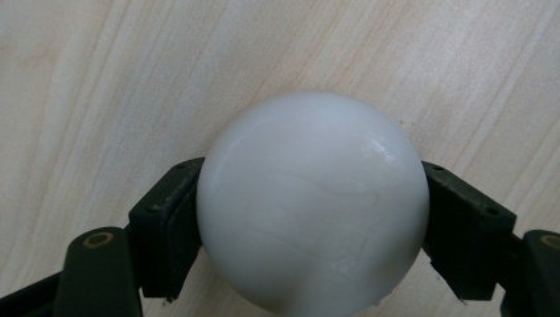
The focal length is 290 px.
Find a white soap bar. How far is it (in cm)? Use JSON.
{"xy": [312, 200], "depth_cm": 7.1}
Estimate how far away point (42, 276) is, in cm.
11.7
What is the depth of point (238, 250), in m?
0.074
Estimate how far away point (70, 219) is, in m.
0.114
